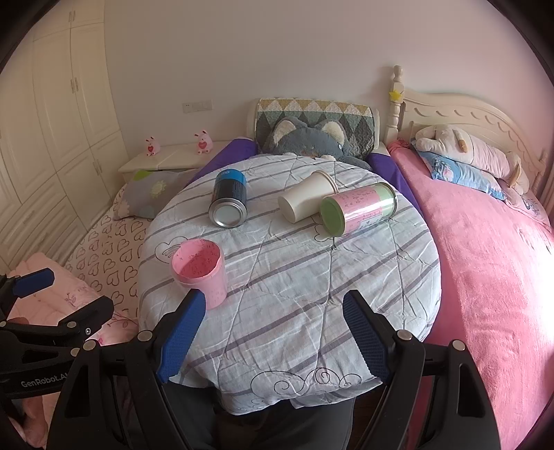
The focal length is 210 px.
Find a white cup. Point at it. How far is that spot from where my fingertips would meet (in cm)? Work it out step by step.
Where the fingertips would meet: pixel (275, 296), depth ≈ 12.9 cm
White cup: pixel (305, 200), depth ≈ 34.7 cm
Forward = object depth − fingertip depth = 34.7 − 12.9 = 21.8 cm
Right of the fingertips ≈ 5.3 cm
Down from the fingertips ≈ -9.7 cm
Distance = √(forward² + right² + down²) = √(21.8² + 5.3² + (-9.7)²) = 24.4 cm
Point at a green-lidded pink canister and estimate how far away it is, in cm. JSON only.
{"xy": [356, 208], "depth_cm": 30.8}
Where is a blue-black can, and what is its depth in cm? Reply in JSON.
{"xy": [230, 197], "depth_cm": 33.7}
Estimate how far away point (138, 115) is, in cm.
136.1
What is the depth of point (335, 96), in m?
1.049
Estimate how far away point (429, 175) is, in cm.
82.2
